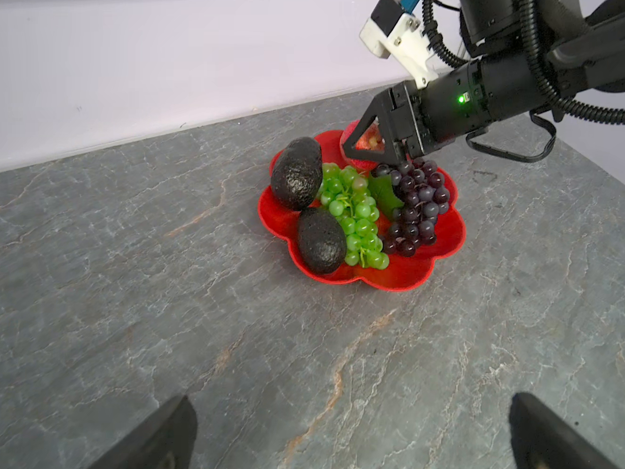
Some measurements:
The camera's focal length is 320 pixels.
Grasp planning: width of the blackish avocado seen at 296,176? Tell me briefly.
The width across the blackish avocado seen at 296,176 works out to 0.055 m.
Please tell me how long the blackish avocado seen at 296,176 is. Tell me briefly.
A ruler laid along the blackish avocado seen at 296,176 would read about 0.085 m.
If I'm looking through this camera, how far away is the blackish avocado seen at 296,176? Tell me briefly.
The distance from the camera to the blackish avocado seen at 296,176 is 0.348 m.
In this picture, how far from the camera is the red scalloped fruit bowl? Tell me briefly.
In camera coordinates, the red scalloped fruit bowl has a depth of 0.358 m.
